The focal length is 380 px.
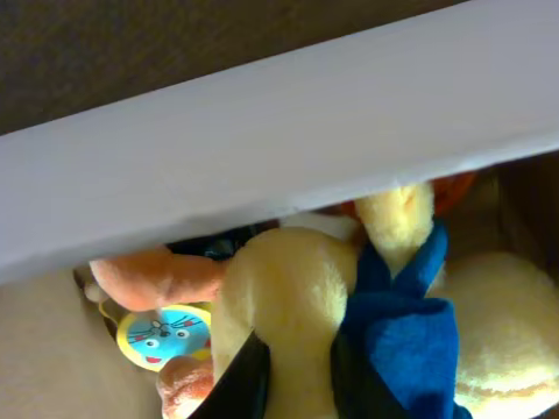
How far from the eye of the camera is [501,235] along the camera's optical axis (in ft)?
0.512

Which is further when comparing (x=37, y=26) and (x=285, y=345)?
(x=37, y=26)

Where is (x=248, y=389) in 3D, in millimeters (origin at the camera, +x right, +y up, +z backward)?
(-5, -30, -64)

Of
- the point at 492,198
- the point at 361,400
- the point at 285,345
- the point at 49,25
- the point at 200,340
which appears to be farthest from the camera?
the point at 200,340

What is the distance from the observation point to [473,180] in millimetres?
144

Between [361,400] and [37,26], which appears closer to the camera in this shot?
[361,400]

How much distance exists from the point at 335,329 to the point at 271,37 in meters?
0.091

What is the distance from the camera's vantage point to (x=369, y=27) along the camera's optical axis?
11.8cm

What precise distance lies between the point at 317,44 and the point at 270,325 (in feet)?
0.288

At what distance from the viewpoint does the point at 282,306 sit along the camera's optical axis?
82 mm

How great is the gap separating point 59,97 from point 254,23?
0.070 metres

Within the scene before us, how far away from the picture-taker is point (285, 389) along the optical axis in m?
0.074

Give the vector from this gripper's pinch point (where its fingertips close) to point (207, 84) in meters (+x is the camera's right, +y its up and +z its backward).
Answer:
(-0.028, 0.074, -0.028)

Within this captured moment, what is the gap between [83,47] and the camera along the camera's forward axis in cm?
12.4

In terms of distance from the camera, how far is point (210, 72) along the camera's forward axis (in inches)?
4.98

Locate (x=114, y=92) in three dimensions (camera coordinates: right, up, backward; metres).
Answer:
(-0.055, 0.039, -0.131)

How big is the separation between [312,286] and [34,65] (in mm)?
116

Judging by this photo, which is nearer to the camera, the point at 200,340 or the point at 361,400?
the point at 361,400

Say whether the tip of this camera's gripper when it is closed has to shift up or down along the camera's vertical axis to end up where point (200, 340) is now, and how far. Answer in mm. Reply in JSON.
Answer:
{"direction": "down", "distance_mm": 26}

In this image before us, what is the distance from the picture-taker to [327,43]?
11.8 cm

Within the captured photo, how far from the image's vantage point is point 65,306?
17.4 cm

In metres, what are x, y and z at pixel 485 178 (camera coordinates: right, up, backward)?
(0.081, 0.012, -0.144)

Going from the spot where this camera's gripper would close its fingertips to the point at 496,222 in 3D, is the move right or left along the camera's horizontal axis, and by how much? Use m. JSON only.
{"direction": "right", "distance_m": 0.086}

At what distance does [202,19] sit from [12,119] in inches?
2.98

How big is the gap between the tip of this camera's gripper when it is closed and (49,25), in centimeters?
12.2

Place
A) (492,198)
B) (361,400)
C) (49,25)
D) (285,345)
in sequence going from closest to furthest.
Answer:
1. (361,400)
2. (285,345)
3. (49,25)
4. (492,198)
